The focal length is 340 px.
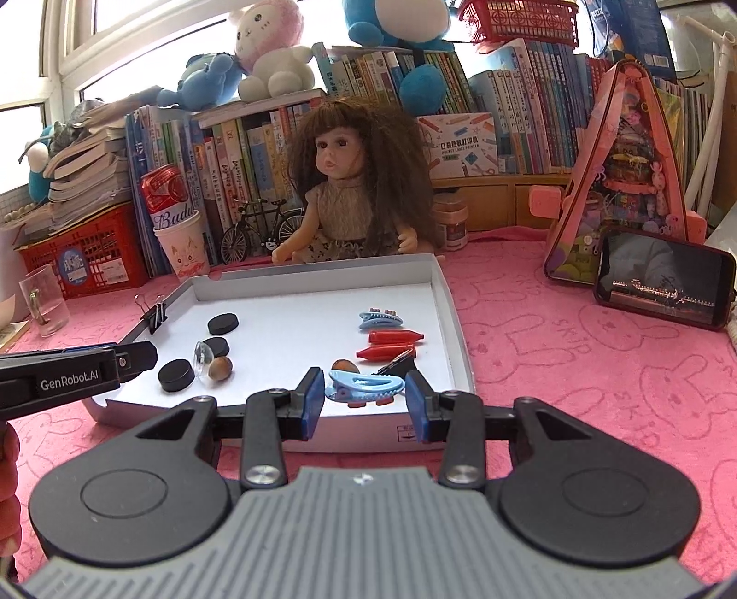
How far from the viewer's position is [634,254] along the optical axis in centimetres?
26.2

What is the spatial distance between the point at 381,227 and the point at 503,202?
0.21 meters

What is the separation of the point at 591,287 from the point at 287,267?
348 mm

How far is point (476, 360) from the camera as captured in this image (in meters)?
0.25

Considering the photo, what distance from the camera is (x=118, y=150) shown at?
1.451ft

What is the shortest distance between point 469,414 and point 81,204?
2.227 ft

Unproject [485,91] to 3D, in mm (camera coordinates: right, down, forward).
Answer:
(189, -317, 447)

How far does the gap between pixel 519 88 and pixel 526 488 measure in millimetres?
551

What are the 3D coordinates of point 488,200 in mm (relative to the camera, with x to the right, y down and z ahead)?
(186, -141, 482)

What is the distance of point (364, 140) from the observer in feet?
1.22

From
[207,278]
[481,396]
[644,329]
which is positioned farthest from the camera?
[207,278]

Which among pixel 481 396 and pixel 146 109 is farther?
pixel 146 109

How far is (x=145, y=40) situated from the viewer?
51.2 cm

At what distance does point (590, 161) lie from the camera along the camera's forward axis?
266mm

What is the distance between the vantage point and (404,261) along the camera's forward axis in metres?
0.37

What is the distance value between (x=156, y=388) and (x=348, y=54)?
53.3 centimetres

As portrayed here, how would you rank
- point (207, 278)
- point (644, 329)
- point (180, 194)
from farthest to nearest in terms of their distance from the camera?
1. point (180, 194)
2. point (207, 278)
3. point (644, 329)

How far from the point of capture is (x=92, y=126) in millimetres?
451

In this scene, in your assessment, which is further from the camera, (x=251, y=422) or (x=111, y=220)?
(x=111, y=220)

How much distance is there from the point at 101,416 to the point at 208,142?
0.44m

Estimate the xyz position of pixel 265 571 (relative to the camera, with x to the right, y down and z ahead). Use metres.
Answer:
(-0.013, 0.037, 0.034)

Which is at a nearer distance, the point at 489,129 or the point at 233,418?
the point at 233,418

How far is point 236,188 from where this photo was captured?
1.702 feet
